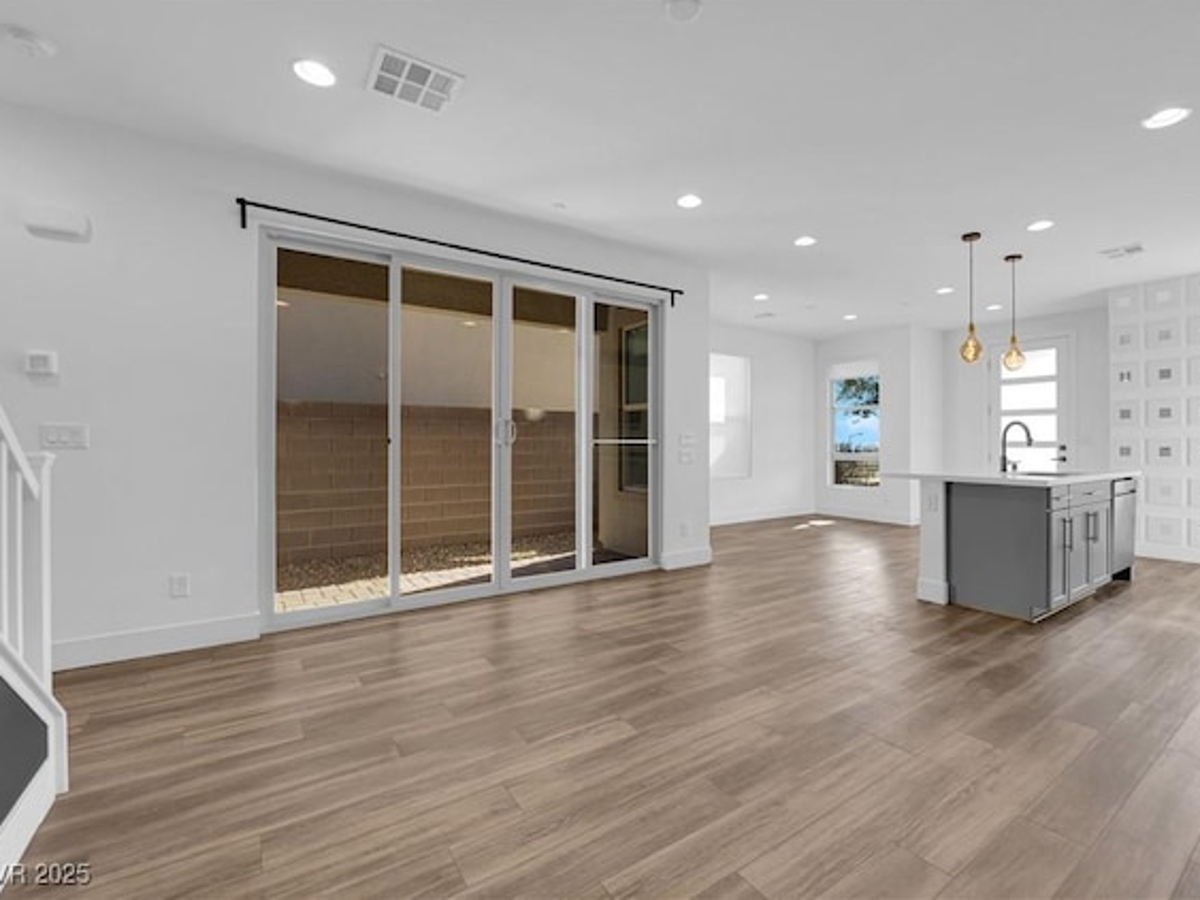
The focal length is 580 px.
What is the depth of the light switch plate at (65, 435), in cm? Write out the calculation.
Edges: (39, 436), (90, 436)
Real size ≈ 25.6 cm
Apparent size = 90 − 39 = 51 px
Distance = focal length × real size / apparent size = 580 × 25.6 / 51 = 291.1 cm
